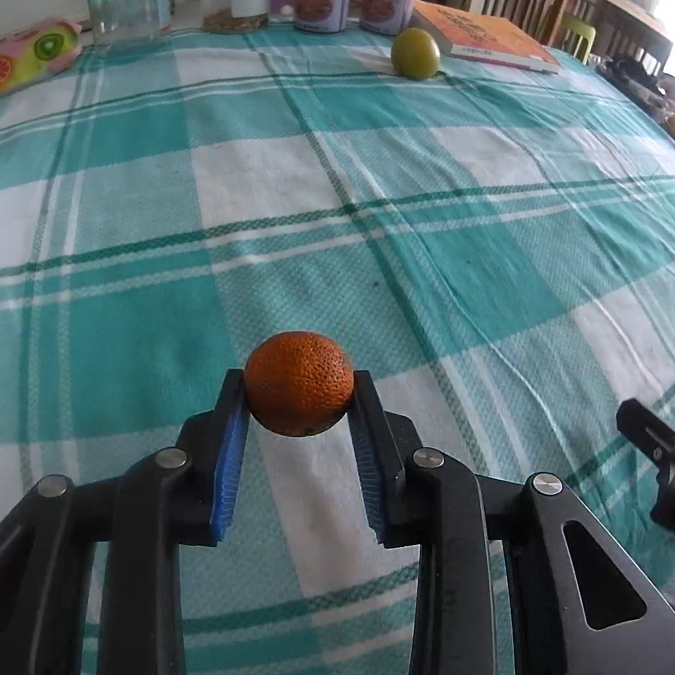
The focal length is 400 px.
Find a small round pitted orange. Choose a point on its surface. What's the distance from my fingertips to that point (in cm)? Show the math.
Where the fingertips would meet: pixel (294, 383), depth ≈ 13.1 cm
Small round pitted orange: pixel (298, 381), depth ≈ 9.8 cm
Ahead = object depth - fingertip depth = 9.8 - 13.1 = -3.3 cm
Right of the fingertips ≈ 0.1 cm
Down from the fingertips ≈ -0.9 cm
Distance = √(ahead² + right² + down²) = √((-3.3)² + 0.1² + (-0.9)²) = 3.4 cm
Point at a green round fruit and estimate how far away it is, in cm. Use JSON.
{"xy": [414, 52], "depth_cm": 31.8}
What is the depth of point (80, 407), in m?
0.143
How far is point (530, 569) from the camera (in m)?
0.046
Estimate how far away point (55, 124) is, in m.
0.268
